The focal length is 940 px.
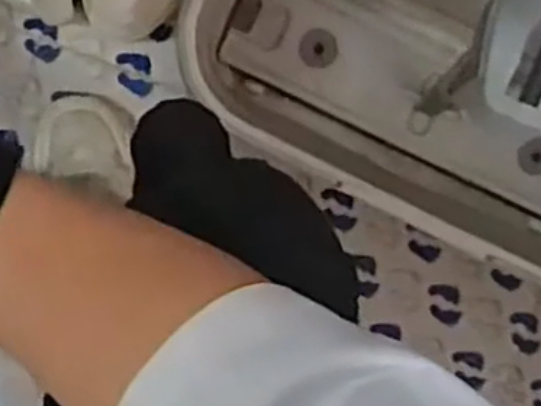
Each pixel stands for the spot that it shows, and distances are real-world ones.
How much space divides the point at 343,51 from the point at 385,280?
25.2 cm

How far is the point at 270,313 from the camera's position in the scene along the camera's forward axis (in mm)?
409

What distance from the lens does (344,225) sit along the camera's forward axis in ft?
3.429

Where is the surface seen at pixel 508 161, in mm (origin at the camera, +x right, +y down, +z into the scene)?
(256, -44, 1039)

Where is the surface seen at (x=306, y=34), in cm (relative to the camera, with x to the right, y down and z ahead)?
(3.6, -17.3, 98.7)

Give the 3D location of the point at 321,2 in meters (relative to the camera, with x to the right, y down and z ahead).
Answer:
(0.050, -0.202, 0.970)

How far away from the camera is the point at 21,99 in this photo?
96.5 cm

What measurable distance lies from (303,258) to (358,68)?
0.411 m

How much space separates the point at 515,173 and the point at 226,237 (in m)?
0.499

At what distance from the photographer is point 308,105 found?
101.5 centimetres

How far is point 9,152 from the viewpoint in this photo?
1.346 feet

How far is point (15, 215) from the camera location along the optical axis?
0.381 metres

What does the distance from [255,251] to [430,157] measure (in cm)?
44.9

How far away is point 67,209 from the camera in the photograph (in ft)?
1.303

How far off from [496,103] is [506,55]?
4.0 cm

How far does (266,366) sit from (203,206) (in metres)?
0.262

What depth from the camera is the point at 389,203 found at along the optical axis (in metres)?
0.901

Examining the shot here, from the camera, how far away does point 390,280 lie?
1.042 metres
